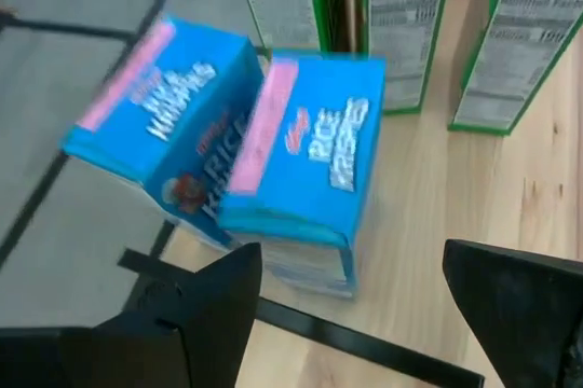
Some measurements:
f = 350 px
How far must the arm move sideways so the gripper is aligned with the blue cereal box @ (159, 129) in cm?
left by 7cm
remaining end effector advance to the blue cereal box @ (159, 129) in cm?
approx. 3cm
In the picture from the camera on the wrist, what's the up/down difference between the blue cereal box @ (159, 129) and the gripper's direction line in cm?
up by 4cm
